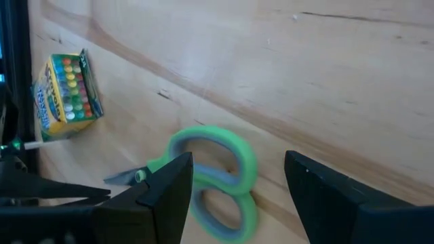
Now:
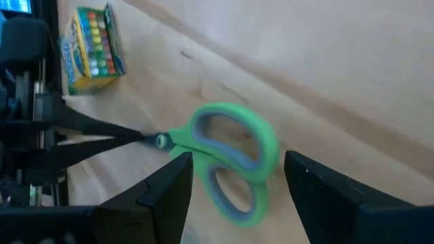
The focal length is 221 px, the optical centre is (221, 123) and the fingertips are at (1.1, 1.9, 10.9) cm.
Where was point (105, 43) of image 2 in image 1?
[81, 87]
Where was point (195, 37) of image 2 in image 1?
[172, 78]
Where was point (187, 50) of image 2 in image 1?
[164, 90]
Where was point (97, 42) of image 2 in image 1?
[72, 86]
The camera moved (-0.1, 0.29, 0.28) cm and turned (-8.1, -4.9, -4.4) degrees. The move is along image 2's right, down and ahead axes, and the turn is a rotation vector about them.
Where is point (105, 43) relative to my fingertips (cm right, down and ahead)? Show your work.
Match in image 1: (81, 87)
Lens distortion: small
Corrected for the turn = (81, 87) rotated by (8.1, 4.9, 4.4) degrees = (106, 47)
Disparity in y = 47 - 43 = 4 px, too small to triangulate
Estimated depth ≈ 23.6 cm
Right of the camera ≈ -12.5 cm
Down from the camera ≈ -8.7 cm
Offset = (right, down, depth) - fingertips = (-12.5, -8.7, 23.6) - (1.1, 1.9, 10.9) = (-13.6, -10.6, 12.7) cm
Between the fingers? no
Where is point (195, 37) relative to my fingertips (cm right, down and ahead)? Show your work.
Match in image 1: (172, 78)
Lens distortion: small
Corrected for the turn = (172, 78) rotated by (8.1, 4.9, 4.4) degrees = (195, 42)
Disparity in y = 42 - 37 = 5 px, too small to triangulate
Estimated depth ≈ 15.8 cm
Right of the camera = (x - centre x) · depth / focal length = (195 - 221) · 15.8 / 221 = -1.9 cm
Down from the camera = (y - centre y) · depth / focal length = (37 - 123) · 15.8 / 221 = -6.1 cm
Offset = (right, down, depth) - fingertips = (-1.9, -6.1, 15.8) - (1.1, 1.9, 10.9) = (-3.0, -8.0, 4.9) cm
Between the fingers? no
